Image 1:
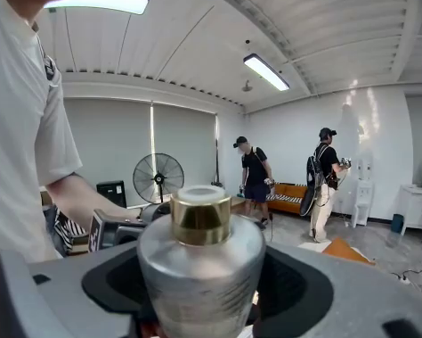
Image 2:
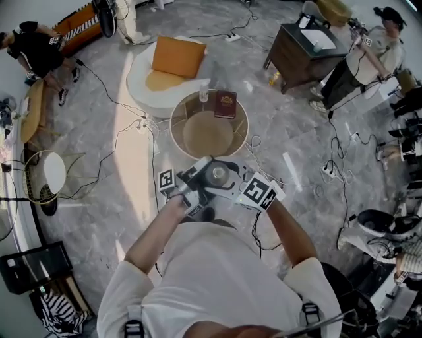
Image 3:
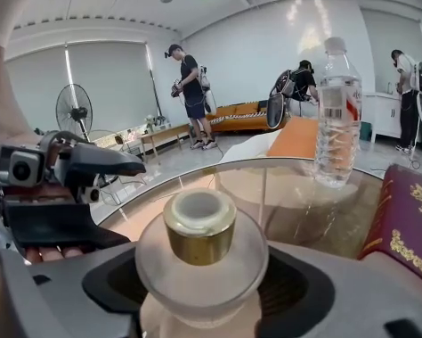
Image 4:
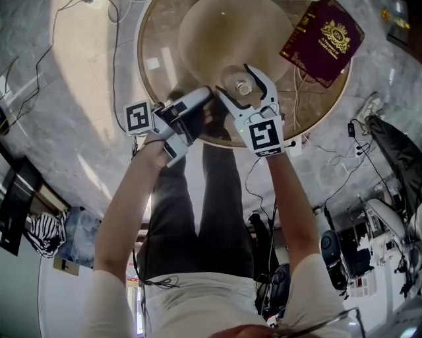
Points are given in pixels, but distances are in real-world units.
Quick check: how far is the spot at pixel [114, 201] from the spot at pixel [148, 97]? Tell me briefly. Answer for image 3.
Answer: Roughly 8.6 feet.
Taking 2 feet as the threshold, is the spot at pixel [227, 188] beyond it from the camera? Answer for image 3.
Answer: No
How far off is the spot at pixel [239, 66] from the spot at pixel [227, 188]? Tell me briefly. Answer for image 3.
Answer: Around 10.9 feet.
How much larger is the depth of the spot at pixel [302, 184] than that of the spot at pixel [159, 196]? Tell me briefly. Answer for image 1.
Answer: About 2.8 feet further away.
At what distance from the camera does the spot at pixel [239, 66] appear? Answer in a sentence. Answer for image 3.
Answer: It's roughly 8.6 feet from the lens.
